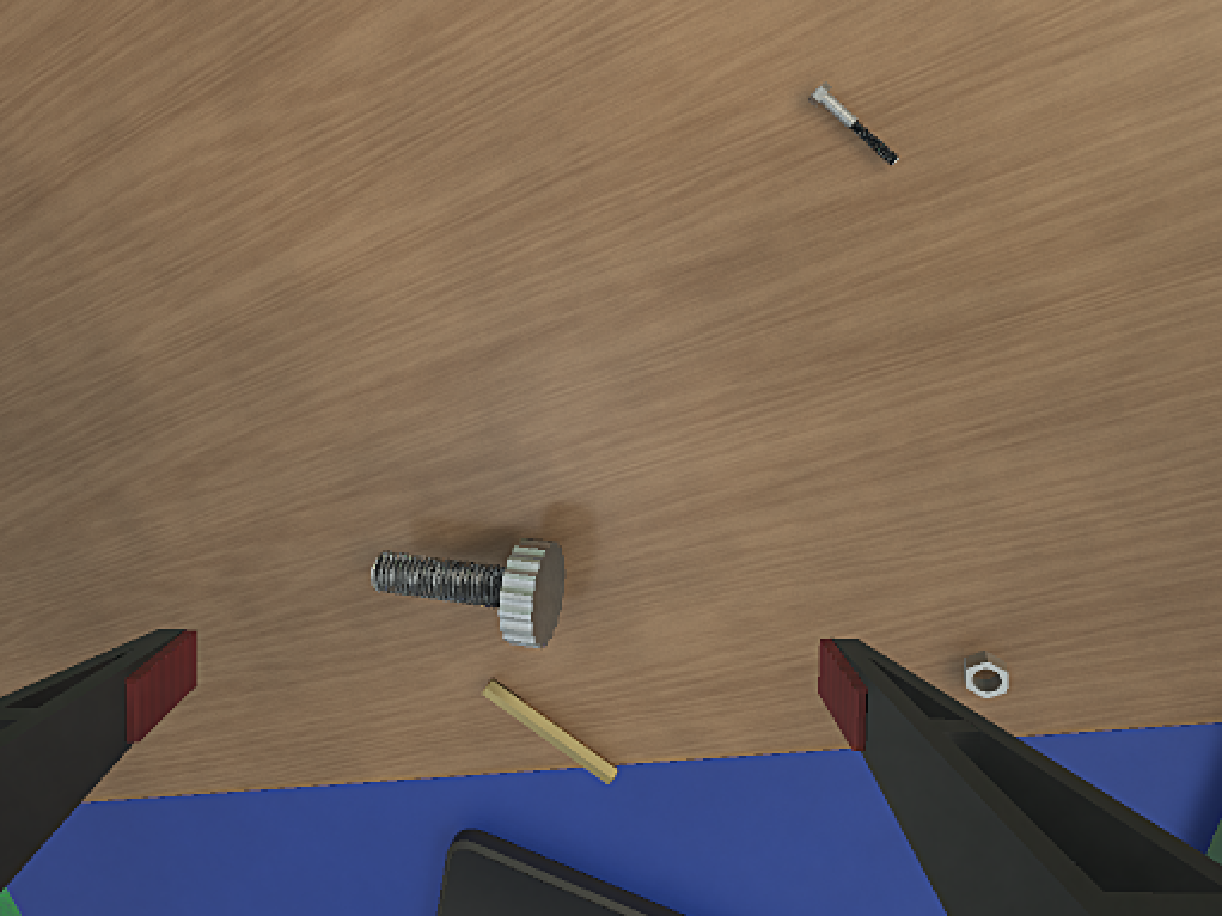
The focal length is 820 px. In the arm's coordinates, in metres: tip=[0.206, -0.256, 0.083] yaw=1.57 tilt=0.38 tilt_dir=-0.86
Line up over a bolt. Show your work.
Bolt: pixel (484, 584)
Where the gripper would land: (660, 411)
Error right in the picture ≈ -0.044 m
Error up in the picture ≈ -0.051 m
Picture right, in the arm's axes = (cos(yaw), sin(yaw)) = (cos(1.57), sin(1.57)) = (0.001, 1.000)
Picture up, in the arm's axes = (-sin(yaw), cos(yaw)) = (-1.000, 0.001)
Move = error right · picture right + error up · picture up = -0.044 · (0.001, 1.000) + (-0.051) · (-1.000, 0.001) = (0.051, -0.044) m
New position = tip + move = (0.206, -0.256) + (0.051, -0.044) = (0.257, -0.300) m
Length of the move = √(0.051² + (-0.044)²) = 0.067 m
Lined up already (within 0.02 m)? 0.067 ≥ 0.02, so no
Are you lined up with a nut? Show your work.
Nut: pixel (986, 685)
Where the gripper would land: (660, 411)
Error right in the picture ≈ 0.089 m
Error up in the picture ≈ -0.064 m
Picture right, in the arm's axes = (cos(yaw), sin(yaw)) = (cos(1.57), sin(1.57)) = (0.001, 1.000)
Picture up, in the arm's axes = (-sin(yaw), cos(yaw)) = (-1.000, 0.001)
Move = error right · picture right + error up · picture up = 0.089 · (0.001, 1.000) + (-0.064) · (-1.000, 0.001) = (0.064, 0.089) m
New position = tip + move = (0.206, -0.256) + (0.064, 0.089) = (0.270, -0.167) m
Length of the move = √(0.064² + 0.089²) = 0.110 m
Lined up (within 0.02 m)? 0.110 ≥ 0.02, so no
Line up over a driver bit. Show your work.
Driver bit: pixel (551, 730)
Where the gripper would land: (660, 411)
Error right in the picture ≈ -0.029 m
Error up in the picture ≈ -0.108 m
Picture right, in the arm's axes = (cos(yaw), sin(yaw)) = (cos(1.57), sin(1.57)) = (0.001, 1.000)
Picture up, in the arm's axes = (-sin(yaw), cos(yaw)) = (-1.000, 0.001)
Move = error right · picture right + error up · picture up = -0.029 · (0.001, 1.000) + (-0.108) · (-1.000, 0.001) = (0.108, -0.029) m
New position = tip + move = (0.206, -0.256) + (0.108, -0.029) = (0.314, -0.285) m
Length of the move = √(0.108² + (-0.029)²) = 0.112 m
Lined up already (within 0.02 m)? 0.112 ≥ 0.02, so no
